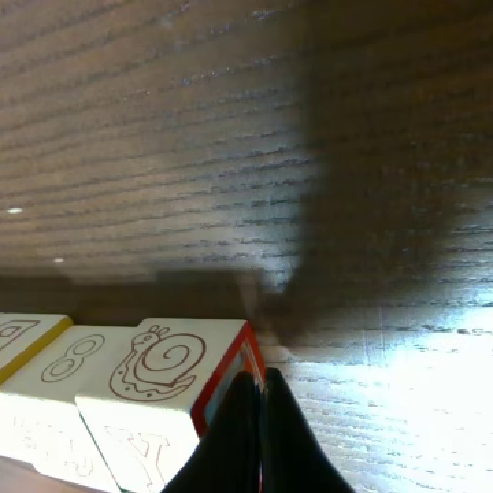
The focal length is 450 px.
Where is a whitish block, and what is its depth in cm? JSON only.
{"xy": [149, 397], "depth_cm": 8.9}
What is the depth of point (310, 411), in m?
0.11
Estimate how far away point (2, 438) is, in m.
0.12
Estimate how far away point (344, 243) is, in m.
0.09
